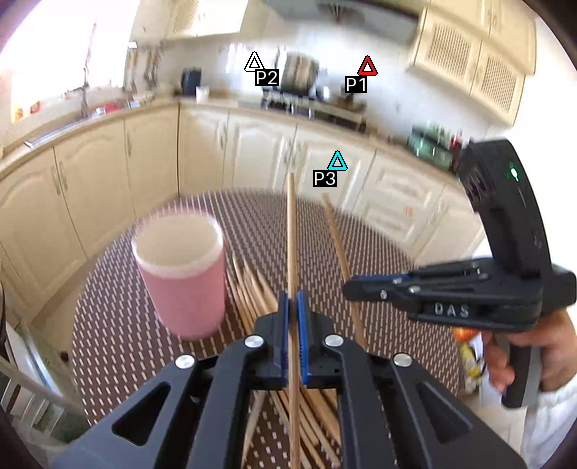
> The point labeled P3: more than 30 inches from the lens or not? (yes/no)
Yes
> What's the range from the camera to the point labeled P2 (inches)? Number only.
53.8
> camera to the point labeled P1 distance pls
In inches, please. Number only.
46.9
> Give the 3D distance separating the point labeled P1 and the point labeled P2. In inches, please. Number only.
35.4
